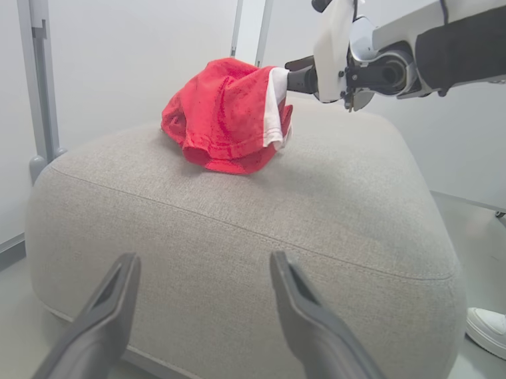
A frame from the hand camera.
(1) How broad is the red garment in cm?
Solution: 13.3 centimetres
(2) Let me know the depth of the red garment. (Unit: cm)
Solution: 40.6 centimetres
